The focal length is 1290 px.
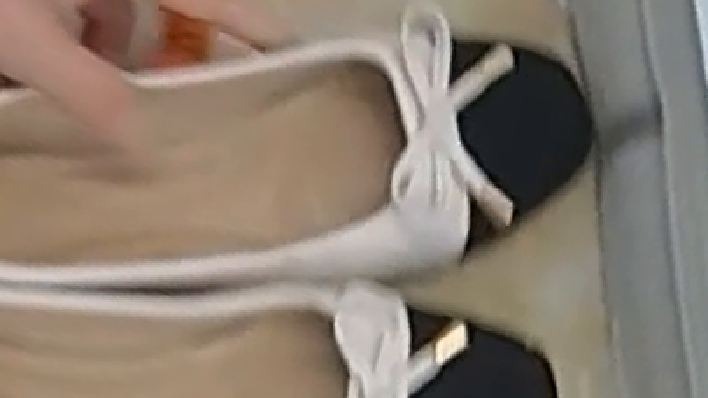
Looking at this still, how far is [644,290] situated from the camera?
438mm

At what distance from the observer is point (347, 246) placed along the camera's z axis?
0.412 metres

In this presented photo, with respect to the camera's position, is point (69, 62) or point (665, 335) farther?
point (665, 335)

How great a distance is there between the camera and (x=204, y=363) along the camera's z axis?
418 mm

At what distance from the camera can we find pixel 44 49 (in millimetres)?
381

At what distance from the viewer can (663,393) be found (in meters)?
0.427

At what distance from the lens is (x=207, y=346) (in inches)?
16.49

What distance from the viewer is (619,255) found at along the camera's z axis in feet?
1.474

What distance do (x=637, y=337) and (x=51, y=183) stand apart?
0.204m

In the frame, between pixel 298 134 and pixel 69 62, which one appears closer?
pixel 69 62

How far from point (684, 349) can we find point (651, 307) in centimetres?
2.4

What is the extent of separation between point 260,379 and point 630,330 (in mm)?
126

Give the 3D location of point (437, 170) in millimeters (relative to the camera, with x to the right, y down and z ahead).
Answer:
(27, -9, 426)

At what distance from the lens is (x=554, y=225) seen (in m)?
0.465

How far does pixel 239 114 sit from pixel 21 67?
9.1 cm

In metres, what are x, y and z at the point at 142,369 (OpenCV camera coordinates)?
(-0.069, 0.056, 0.415)

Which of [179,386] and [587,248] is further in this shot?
[587,248]

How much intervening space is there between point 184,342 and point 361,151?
0.096 metres

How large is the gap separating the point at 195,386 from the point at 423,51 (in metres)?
0.139

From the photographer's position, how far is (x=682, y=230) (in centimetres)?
42.1

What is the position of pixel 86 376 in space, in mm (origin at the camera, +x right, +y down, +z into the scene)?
(-87, 58, 412)
